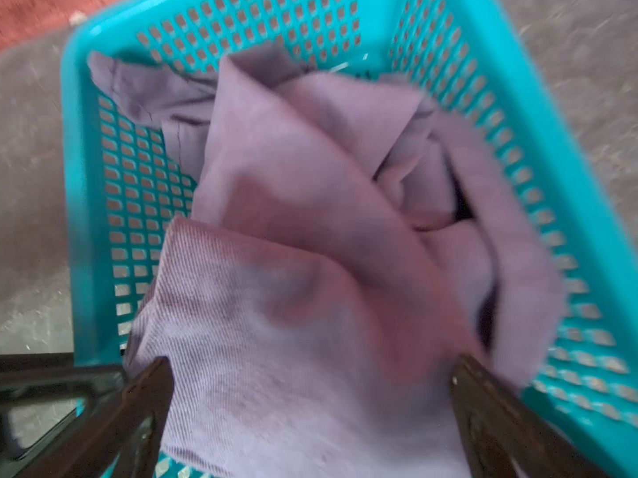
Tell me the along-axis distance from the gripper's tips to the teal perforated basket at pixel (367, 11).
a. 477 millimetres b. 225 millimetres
b. 225 millimetres
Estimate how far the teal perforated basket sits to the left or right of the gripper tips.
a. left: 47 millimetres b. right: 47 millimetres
b. right: 47 millimetres
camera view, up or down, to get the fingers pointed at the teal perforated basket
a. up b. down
a. up
